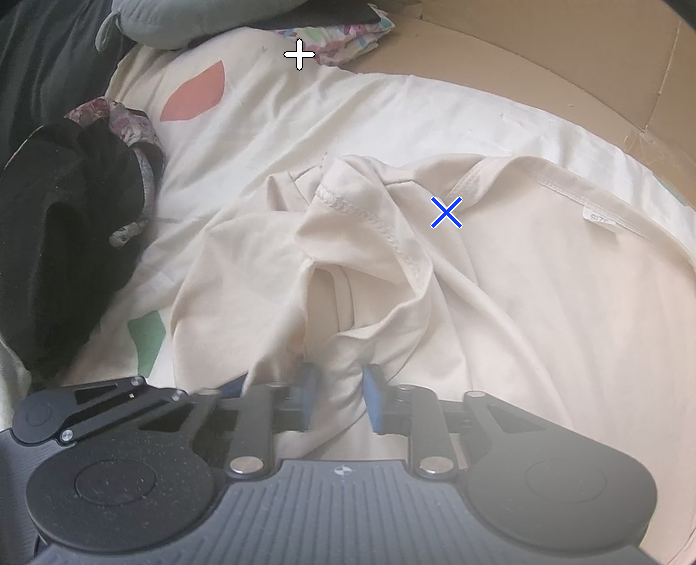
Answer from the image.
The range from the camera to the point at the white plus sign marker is 9.9 inches.
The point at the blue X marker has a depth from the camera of 6.0 inches.
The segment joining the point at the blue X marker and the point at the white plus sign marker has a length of 9.4 inches.
